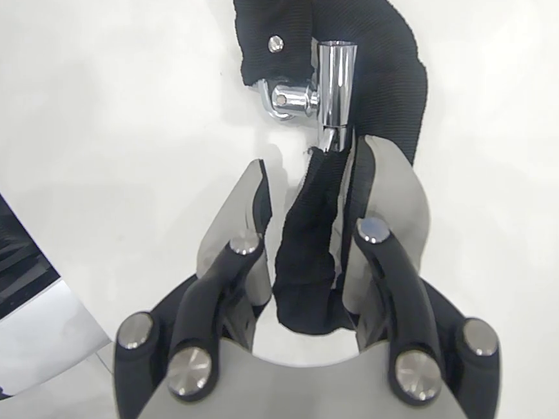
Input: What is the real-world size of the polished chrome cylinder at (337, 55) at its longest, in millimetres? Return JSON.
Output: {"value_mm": 45}
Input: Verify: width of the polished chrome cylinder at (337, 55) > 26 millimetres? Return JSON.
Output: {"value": false}
